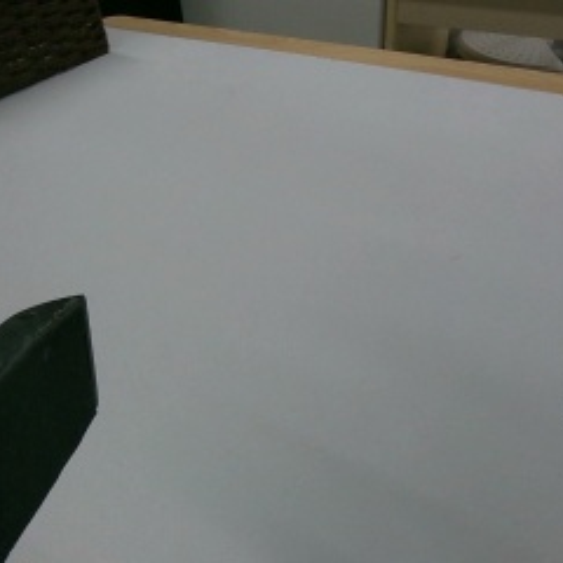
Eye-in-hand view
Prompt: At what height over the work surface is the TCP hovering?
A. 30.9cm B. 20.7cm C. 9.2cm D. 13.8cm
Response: C

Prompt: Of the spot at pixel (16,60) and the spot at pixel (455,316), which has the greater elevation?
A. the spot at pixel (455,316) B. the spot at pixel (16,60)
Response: B

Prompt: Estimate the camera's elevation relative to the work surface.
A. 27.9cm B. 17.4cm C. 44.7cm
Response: B

